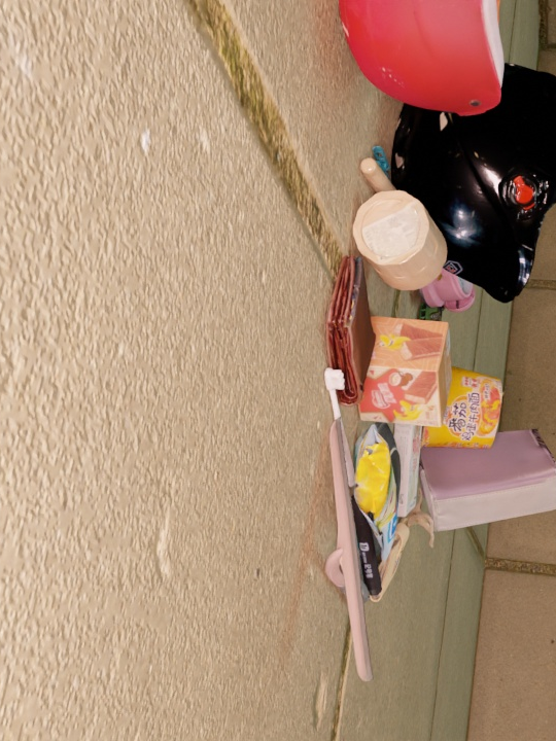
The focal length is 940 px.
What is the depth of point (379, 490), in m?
0.981
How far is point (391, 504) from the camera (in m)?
1.161
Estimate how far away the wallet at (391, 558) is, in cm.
123.8
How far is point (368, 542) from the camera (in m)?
1.062
